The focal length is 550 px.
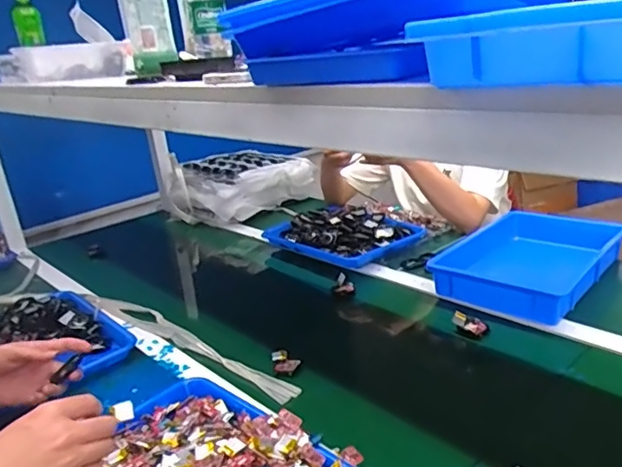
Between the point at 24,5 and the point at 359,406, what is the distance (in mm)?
1183

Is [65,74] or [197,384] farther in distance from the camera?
[65,74]

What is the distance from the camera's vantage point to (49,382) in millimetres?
723

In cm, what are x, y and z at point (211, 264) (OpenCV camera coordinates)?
(-28.5, 8.9, 158.9)

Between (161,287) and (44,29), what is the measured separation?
73.1 cm

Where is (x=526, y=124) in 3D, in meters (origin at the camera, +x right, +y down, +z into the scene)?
(0.137, -0.069, 0.340)

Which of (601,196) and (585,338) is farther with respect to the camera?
(601,196)

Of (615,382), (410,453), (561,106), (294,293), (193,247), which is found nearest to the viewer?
(561,106)

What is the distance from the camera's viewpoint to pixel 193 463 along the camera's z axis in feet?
1.875

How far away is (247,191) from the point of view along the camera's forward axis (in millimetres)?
1407

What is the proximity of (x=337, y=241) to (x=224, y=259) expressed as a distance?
467 mm

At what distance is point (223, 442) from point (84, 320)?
47.7 centimetres

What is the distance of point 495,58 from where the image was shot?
1.054 ft

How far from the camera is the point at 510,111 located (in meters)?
0.341

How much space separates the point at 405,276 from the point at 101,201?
1.601 meters

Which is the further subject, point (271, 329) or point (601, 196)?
point (601, 196)

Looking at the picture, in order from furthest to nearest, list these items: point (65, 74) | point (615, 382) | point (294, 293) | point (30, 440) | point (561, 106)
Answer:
point (294, 293) → point (65, 74) → point (615, 382) → point (30, 440) → point (561, 106)

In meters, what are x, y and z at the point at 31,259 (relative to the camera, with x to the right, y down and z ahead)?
(-0.680, 0.063, 1.376)

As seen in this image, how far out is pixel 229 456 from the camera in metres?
0.566

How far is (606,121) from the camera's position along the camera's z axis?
30.0 cm

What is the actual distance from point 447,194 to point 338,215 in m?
0.246

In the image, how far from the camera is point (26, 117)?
1.401 meters

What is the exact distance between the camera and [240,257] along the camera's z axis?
1.444 metres
